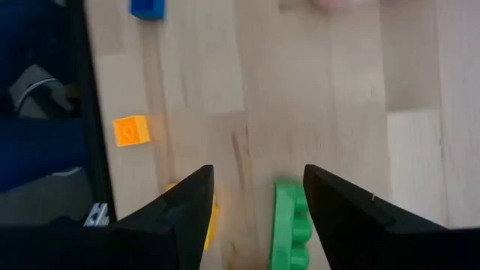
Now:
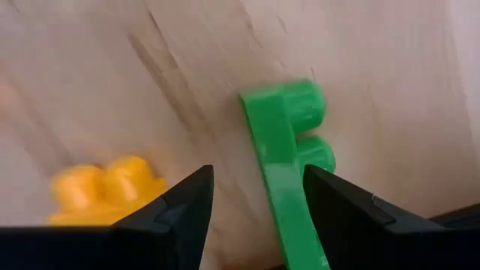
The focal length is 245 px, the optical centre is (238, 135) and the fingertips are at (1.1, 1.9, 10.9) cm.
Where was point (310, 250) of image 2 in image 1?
out of view
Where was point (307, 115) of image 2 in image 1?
[304, 206]
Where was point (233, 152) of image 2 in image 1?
[261, 209]
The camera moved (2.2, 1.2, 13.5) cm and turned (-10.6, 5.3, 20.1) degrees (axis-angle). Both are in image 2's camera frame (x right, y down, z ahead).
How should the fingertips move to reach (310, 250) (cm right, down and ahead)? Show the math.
Same point in image 1: out of view, so can't triangulate
Depth by eye ≈ 13.4 cm
Right of the camera = (x - centre x) × depth / focal length = (310 - 238) × 13.4 / 245 = 3.9 cm
Down from the camera = (y - centre y) × depth / focal length = (250 - 135) × 13.4 / 245 = 6.3 cm
From the fingertips = (right, down, depth) - fingertips = (3.9, 6.3, 13.4) - (1.1, 1.9, 10.9) = (2.8, 4.4, 2.5) cm
Would closing now pinch that exact spot? no
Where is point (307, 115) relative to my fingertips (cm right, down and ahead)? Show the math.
Same point in image 1: (304, 206)
Lens distortion: small
Without the rotation = (304, 206) rotated by (10.6, -5.3, -20.1) degrees = (291, 137)
Disparity in y = 137 - 115 = 22 px
Pixels from centre = 137 - 135 = 2 px
Depth = (focal length × move down - pixels from centre × move ahead) / disparity = (245 × 1.2 - 2 × 13.5) / 22 = (294 - 27) / 22 = 267 / 22 = 12.1 cm
Right of the camera = (x - centre x) × depth / focal length = (307 - 238) × 12.1 / 245 = 3.4 cm
Down from the camera = (y - centre y) × depth / focal length = (115 - 135) × 12.1 / 245 = -1.0 cm
From the fingertips = (right, down, depth) - fingertips = (3.4, -1.0, 12.1) - (1.1, 1.9, 10.9) = (2.3, -2.9, 1.2) cm
Would closing now pinch that exact spot? no
